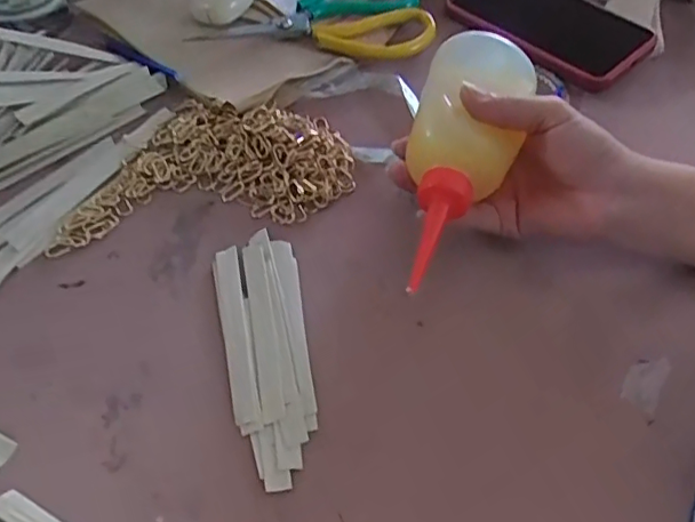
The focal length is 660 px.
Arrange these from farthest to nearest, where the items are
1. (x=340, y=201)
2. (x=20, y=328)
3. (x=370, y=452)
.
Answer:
(x=340, y=201) > (x=20, y=328) > (x=370, y=452)

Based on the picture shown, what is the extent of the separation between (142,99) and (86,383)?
0.23 metres

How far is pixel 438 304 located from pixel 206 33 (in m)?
0.28

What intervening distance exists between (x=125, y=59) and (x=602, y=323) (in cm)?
39.7

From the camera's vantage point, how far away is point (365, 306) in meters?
0.39

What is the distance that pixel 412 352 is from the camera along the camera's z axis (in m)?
0.37

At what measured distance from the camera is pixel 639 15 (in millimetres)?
524

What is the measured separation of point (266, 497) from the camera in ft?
1.06

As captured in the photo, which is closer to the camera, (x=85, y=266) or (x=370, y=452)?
(x=370, y=452)

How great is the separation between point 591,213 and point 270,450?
0.734ft

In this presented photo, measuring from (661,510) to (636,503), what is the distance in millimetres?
12

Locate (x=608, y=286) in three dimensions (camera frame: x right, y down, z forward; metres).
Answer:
(0.159, 0.015, 0.393)

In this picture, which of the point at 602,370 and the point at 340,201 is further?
the point at 340,201

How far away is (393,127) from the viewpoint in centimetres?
49.6

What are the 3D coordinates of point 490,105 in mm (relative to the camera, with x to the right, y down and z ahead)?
(81, -87, 366)

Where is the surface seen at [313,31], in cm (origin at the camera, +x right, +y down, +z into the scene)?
(-2.6, -17.9, 51.1)

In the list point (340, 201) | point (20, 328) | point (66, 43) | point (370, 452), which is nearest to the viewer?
point (370, 452)

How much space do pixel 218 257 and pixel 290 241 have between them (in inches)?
1.78

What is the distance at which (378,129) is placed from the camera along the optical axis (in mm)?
491

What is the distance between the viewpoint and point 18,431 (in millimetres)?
344

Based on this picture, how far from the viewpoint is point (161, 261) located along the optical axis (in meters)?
0.41

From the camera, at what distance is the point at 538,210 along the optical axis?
0.39 meters

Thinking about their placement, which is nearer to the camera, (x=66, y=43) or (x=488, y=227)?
(x=488, y=227)
